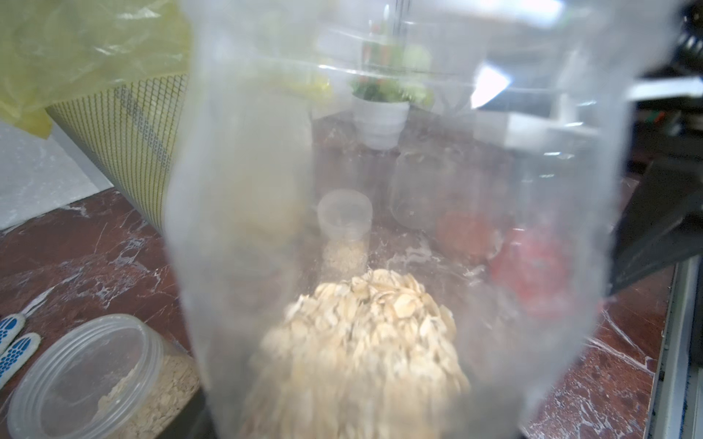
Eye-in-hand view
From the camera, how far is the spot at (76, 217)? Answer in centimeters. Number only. 38.9
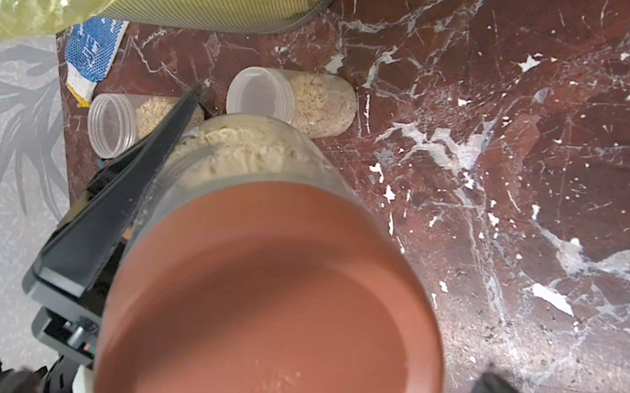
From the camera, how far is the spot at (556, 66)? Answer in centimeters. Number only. 32.3
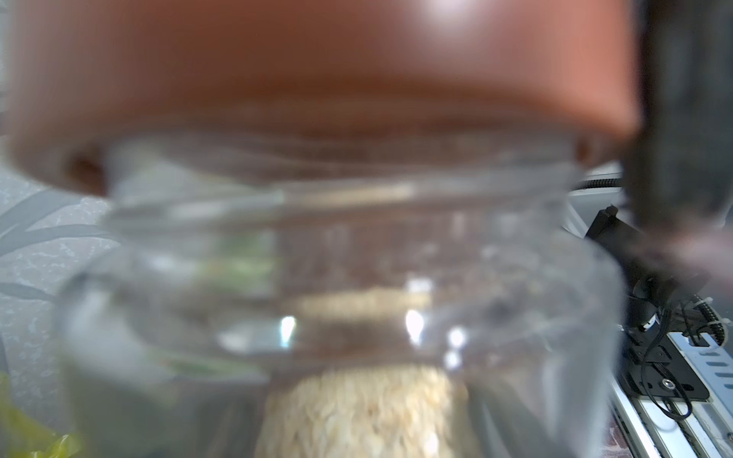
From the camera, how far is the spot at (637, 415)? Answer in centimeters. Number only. 27.5
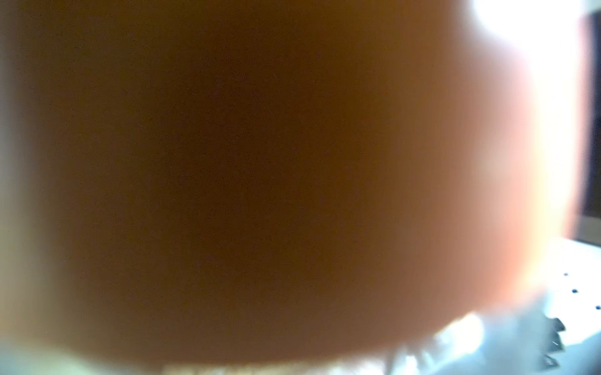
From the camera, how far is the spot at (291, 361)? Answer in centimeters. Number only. 7.3
